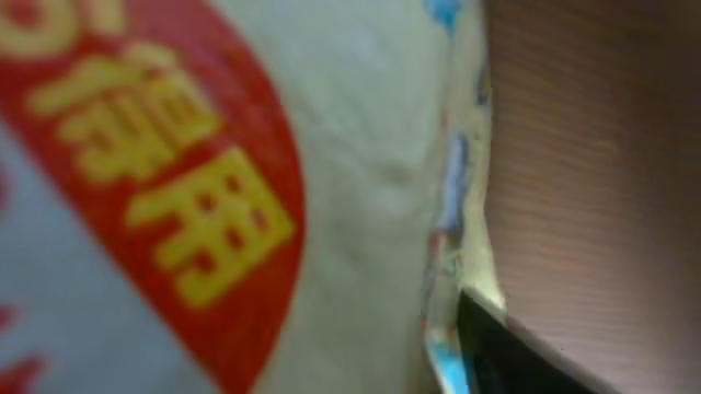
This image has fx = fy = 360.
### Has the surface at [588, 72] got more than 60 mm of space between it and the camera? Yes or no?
Yes

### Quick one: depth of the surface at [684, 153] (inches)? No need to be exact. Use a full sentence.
The z-distance from the camera to the surface at [684, 153] is 5 in.

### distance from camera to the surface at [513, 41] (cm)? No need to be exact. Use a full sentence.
From the viewpoint of this photo, the surface at [513, 41] is 11 cm away.

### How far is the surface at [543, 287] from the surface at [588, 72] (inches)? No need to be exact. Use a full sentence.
The 3D distance between the surface at [543, 287] and the surface at [588, 72] comes to 3 in.

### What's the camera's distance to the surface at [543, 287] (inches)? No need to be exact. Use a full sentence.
The range from the camera to the surface at [543, 287] is 5 in.

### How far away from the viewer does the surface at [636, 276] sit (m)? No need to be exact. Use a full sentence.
Seen from the camera, the surface at [636, 276] lies at a depth of 0.15 m.

